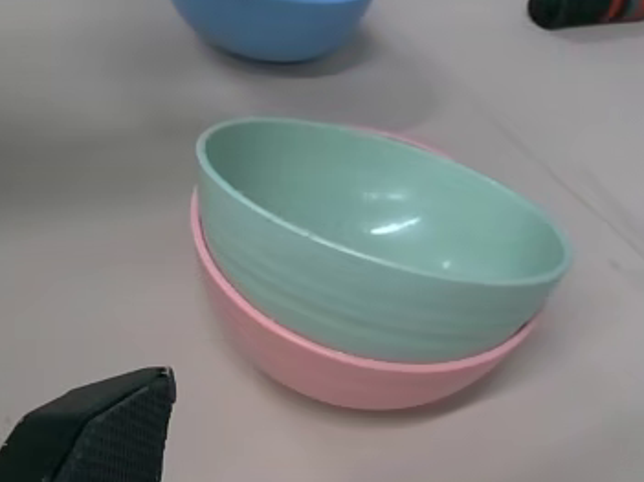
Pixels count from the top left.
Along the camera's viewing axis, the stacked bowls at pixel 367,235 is 32 cm out.
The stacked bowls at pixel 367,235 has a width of 12 cm.
